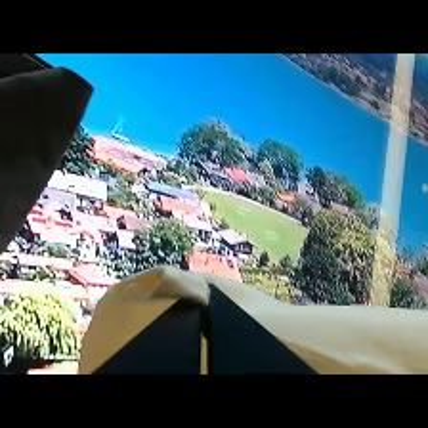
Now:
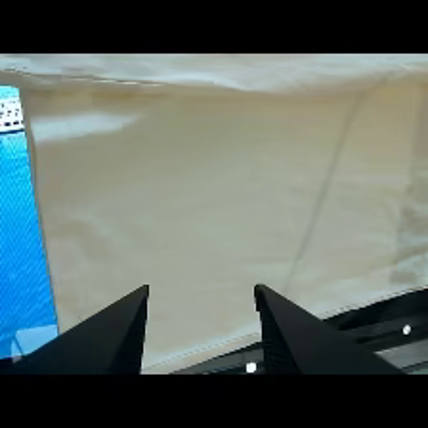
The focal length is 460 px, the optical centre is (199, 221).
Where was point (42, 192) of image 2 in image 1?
out of view
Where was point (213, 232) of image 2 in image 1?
out of view
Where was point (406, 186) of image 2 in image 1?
out of view
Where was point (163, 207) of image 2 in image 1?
out of view
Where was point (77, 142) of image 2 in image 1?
out of view
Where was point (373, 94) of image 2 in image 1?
out of view
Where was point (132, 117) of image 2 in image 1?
out of view
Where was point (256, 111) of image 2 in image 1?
out of view
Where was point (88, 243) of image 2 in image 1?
out of view
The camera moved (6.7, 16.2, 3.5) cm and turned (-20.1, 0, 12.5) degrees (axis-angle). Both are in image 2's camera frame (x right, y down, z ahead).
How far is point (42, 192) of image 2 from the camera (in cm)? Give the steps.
Match in image 1: out of view, so can't triangulate
Depth ~ 29.6 cm
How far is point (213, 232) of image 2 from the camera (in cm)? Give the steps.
Match in image 1: out of view, so can't triangulate
Depth ~ 34.7 cm
